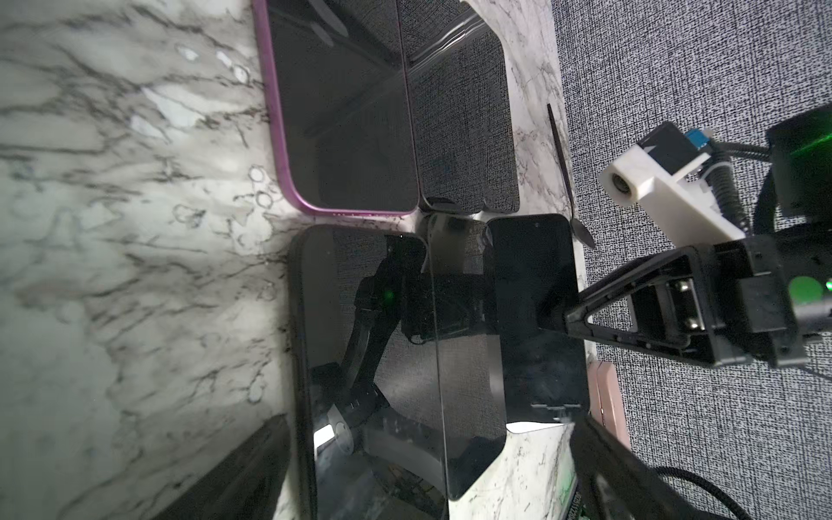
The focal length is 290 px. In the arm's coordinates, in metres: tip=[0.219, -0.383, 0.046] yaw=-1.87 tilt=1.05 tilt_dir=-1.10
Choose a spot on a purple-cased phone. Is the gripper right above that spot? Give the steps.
Purple-cased phone: at (290, 190)
Going straight down, the gripper lands at: (363, 416)
Error right in the image ≈ -0.033 m
Error up in the image ≈ 0.077 m
Image right, in the arm's axes = (cos(yaw), sin(yaw)) = (cos(-1.87), sin(-1.87)) = (-0.295, -0.956)
Image up, in the arm's axes = (-sin(yaw), cos(yaw)) = (0.956, -0.295)
Move = error right * image right + error up * image up = -0.033 * (-0.295, -0.956) + 0.077 * (0.956, -0.295) = (0.083, 0.009) m
New position = tip + move = (0.219, -0.383) + (0.083, 0.009) = (0.302, -0.374) m
Length of the move = sqrt(0.083^2 + 0.009^2) = 0.083 m
Lined up (within 0.02 m)? 0.083 >= 0.02, so no
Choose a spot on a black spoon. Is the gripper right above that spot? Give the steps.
Black spoon: at (582, 237)
Going straight down, the gripper lands at: (363, 416)
Error right in the image ≈ 0.391 m
Error up in the image ≈ 0.150 m
Image right, in the arm's axes = (cos(yaw), sin(yaw)) = (cos(-1.87), sin(-1.87)) = (-0.295, -0.956)
Image up, in the arm's axes = (-sin(yaw), cos(yaw)) = (0.956, -0.295)
Move = error right * image right + error up * image up = 0.391 * (-0.295, -0.956) + 0.150 * (0.956, -0.295) = (0.028, -0.418) m
New position = tip + move = (0.219, -0.383) + (0.028, -0.418) = (0.247, -0.801) m
Length of the move = sqrt(0.028^2 + (-0.418)^2) = 0.419 m
Lined up (within 0.02 m)? 0.419 >= 0.02, so no
